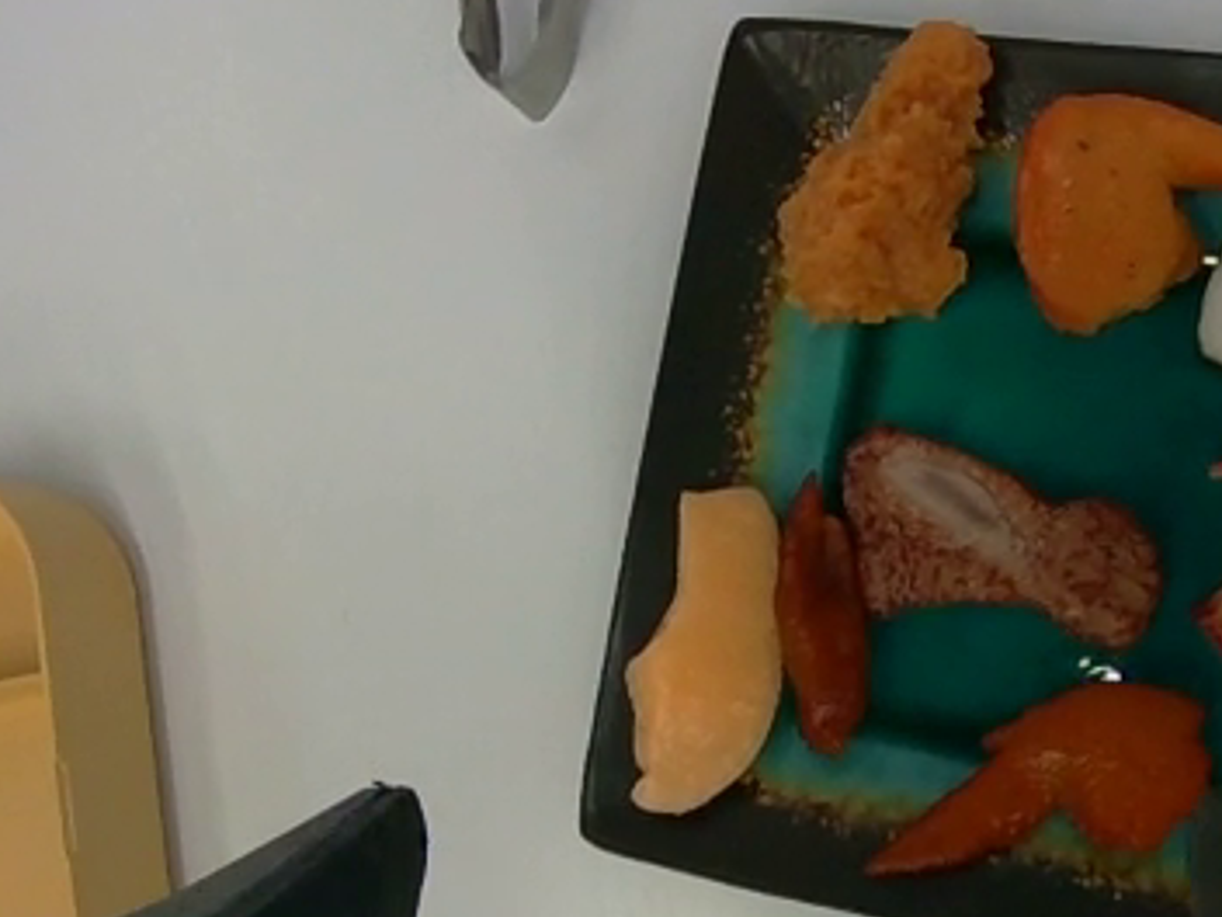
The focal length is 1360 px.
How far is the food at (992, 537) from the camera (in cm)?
31.8
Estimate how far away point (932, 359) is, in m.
0.326
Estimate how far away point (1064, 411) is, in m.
0.318
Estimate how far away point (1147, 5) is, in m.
0.326
